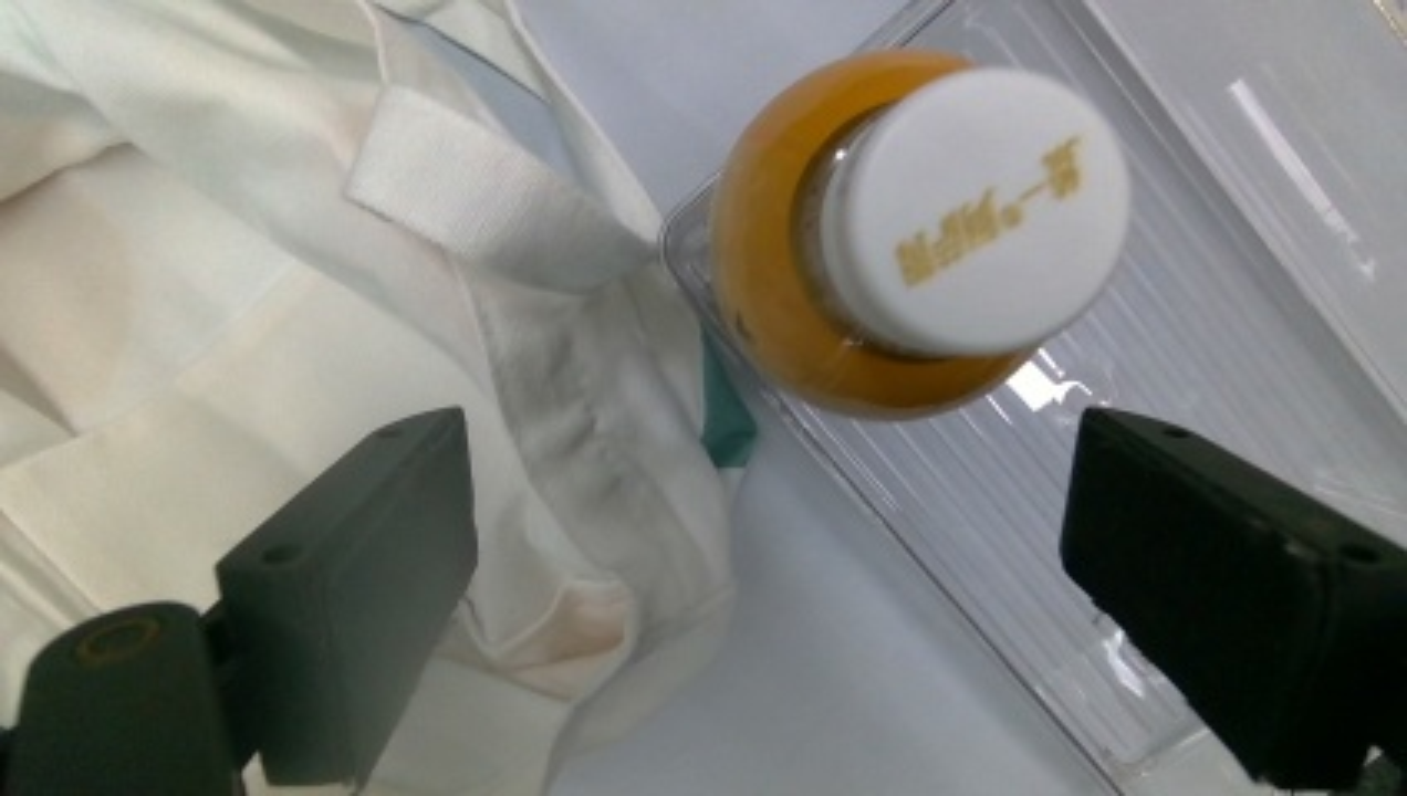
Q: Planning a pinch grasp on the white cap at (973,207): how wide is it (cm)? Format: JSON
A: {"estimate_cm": 3.1}
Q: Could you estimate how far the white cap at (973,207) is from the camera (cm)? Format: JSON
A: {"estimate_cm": 7.3}
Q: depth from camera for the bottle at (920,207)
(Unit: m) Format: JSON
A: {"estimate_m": 0.074}
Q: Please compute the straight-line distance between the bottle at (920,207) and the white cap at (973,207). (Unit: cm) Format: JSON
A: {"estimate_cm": 0.5}
